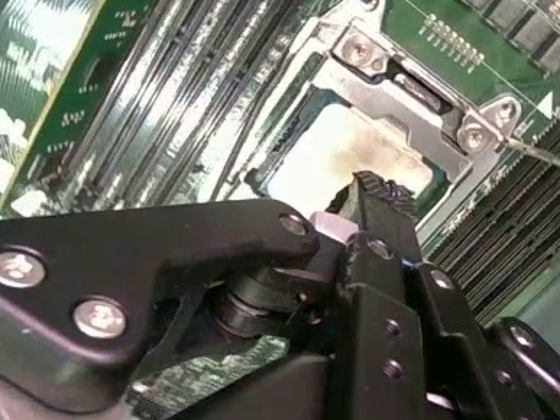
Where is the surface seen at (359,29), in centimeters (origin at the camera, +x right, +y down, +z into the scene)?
(2.3, -5.2, 16.8)

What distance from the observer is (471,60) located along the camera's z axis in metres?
0.173

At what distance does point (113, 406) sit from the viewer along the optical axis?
0.235ft

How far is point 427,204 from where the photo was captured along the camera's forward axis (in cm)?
19.0

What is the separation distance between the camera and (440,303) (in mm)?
113

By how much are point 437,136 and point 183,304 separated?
110mm

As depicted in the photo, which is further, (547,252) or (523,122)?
(547,252)

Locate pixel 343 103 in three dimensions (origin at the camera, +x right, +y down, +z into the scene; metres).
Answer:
(0.020, -0.032, 0.176)

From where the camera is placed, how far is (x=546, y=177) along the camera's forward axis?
0.614 feet

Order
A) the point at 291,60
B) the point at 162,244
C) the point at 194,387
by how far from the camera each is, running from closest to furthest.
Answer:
the point at 162,244
the point at 291,60
the point at 194,387

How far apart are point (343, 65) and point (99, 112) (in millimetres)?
76

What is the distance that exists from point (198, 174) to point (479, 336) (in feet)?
0.382

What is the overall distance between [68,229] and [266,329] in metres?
0.043

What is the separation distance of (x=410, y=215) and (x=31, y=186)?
11.1cm

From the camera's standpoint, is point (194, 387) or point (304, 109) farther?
point (194, 387)

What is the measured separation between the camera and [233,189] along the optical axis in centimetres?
19.4

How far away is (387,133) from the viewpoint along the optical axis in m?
0.178

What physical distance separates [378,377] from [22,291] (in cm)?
4.6

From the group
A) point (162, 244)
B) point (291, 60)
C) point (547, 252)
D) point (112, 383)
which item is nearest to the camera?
point (112, 383)

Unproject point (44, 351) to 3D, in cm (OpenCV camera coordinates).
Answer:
(-2.6, 1.6, 6.4)

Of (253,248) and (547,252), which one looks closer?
(253,248)

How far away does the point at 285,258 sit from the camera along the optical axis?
10.6 centimetres

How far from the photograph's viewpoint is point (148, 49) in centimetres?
17.5
